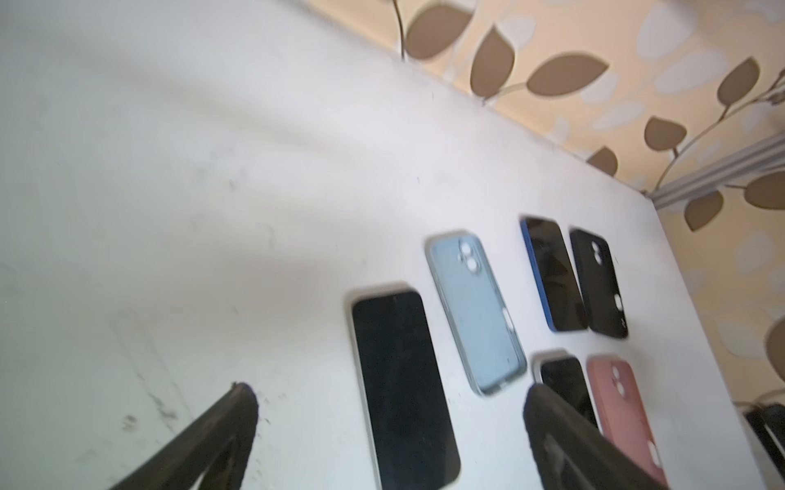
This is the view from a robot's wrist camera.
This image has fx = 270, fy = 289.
what's the side-to-side gap from the fingers to the light blue case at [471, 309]
right 87 millimeters
